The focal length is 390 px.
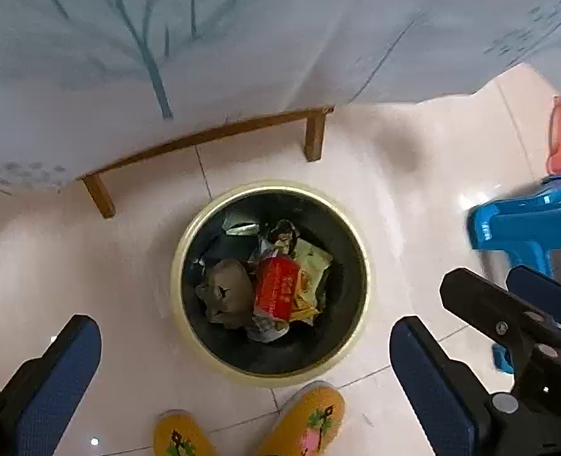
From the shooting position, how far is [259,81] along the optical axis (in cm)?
16.4

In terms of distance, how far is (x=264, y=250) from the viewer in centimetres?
56.7

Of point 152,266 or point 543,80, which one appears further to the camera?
point 543,80

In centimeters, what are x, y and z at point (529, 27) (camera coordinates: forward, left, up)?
(16.3, -14.4, 11.0)

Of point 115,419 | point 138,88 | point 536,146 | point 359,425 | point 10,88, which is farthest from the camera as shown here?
point 536,146

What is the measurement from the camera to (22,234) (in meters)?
0.601

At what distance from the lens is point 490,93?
0.854m

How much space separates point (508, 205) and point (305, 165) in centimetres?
45.6

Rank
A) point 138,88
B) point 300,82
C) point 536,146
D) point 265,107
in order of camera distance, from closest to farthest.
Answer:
point 138,88 < point 300,82 < point 265,107 < point 536,146

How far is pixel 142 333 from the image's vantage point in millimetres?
633

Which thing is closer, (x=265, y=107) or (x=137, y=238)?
(x=265, y=107)

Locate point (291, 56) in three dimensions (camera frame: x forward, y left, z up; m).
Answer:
(0.149, -0.006, 0.070)

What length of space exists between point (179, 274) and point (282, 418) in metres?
0.400

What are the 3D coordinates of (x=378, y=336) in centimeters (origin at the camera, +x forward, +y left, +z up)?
(72.1, -19.3, -21.1)

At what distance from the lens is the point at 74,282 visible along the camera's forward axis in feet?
2.018

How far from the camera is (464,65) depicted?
0.676ft

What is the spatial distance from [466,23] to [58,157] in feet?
0.683

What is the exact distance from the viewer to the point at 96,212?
2.088 ft

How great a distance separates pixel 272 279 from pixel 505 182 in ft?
2.169

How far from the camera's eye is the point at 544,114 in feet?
2.945

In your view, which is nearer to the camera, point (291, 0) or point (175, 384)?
point (291, 0)

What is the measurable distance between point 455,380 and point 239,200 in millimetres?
386

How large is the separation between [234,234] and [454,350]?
0.542 meters
